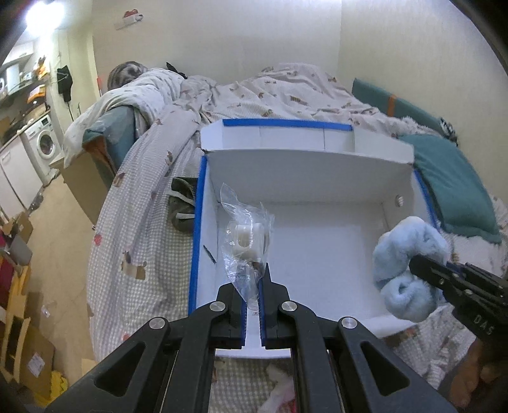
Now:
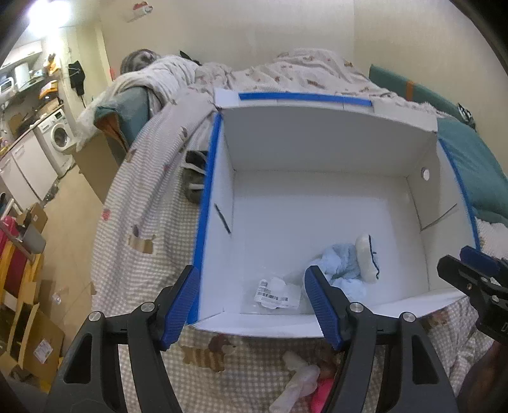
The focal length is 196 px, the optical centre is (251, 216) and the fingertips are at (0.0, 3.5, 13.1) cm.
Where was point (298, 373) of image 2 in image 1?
[279, 383]
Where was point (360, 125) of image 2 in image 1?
[338, 161]
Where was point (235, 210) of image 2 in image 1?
[219, 240]
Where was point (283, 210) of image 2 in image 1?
[263, 241]
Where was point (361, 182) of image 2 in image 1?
[335, 212]
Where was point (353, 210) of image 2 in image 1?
[327, 240]
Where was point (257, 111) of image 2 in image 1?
[240, 153]
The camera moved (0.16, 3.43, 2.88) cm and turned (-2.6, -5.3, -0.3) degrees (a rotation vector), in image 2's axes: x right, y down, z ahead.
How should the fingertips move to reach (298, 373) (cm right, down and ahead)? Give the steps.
Match in image 1: (279, 383)
Lens distortion: too large to triangulate
Depth ≈ 15.4 cm
Right of the camera ≈ 4.9 cm
Down from the camera ≈ 16.8 cm
From the fingertips = (right, down, depth) - fingertips = (4.9, 16.8, 15.4) - (0.0, 3.5, 13.1) = (4.9, 13.3, 2.3) cm
Between the fingers? no
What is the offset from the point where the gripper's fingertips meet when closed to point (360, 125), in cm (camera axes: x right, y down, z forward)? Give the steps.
Match in image 1: (338, 161)
Lens distortion: too large to triangulate
Depth ≈ 20.9 cm
Right of the camera ≈ 14.3 cm
Down from the camera ≈ -12.0 cm
From the fingertips = (right, down, depth) - fingertips = (14.3, -12.0, 20.9) - (0.0, 3.5, 13.1) = (14.3, -15.5, 7.8) cm
Between the fingers? no
